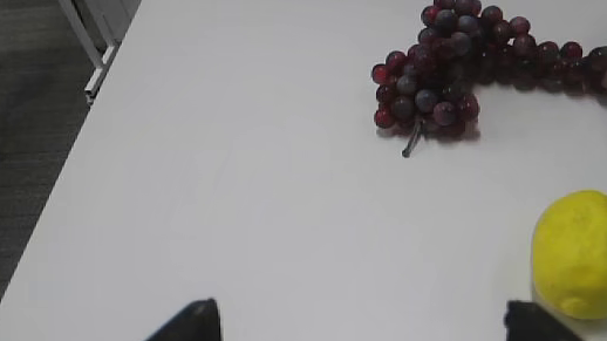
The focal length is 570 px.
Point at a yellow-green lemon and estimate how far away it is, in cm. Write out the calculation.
Location: (582, 252)
Opposite edges: (585, 190), (585, 322)
Size in the image = 322 - 190 = 132 px
Physical size ≈ 7.3 cm
Depth = focal length × physical size / size in the image = 570 × 7.3 / 132 = 31.5 cm
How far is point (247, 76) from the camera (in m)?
0.49
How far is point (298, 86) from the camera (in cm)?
48.1
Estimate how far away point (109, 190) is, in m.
0.42
